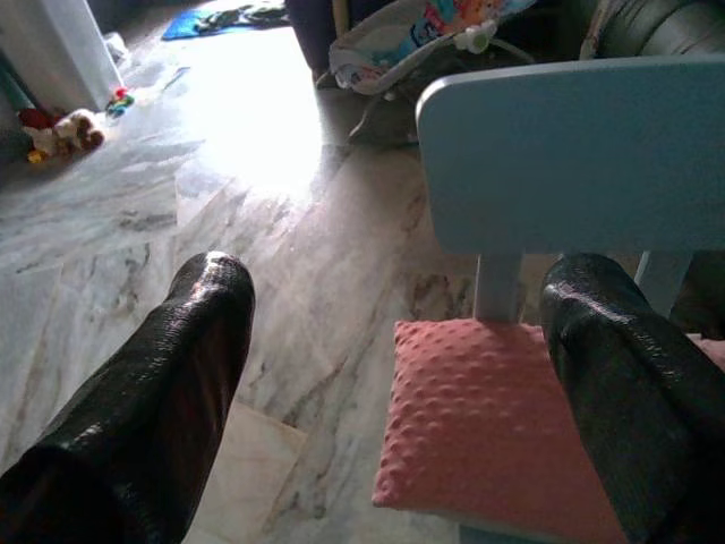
<question>For this image, determine the depth of the spot at pixel (x=40, y=382).</question>
<answer>~98.7 centimeters</answer>
<question>What depth would a depth sensor at the camera report for the spot at pixel (x=683, y=240)?</question>
<answer>~48.0 centimeters</answer>
<question>Tell me how far into the scene the spot at pixel (x=624, y=457) sits, measured from the camera.</question>
<answer>~7.2 centimeters</answer>
<question>how far between the spot at pixel (x=621, y=28) and the spot at pixel (x=359, y=347)</question>
<answer>~93.6 centimeters</answer>
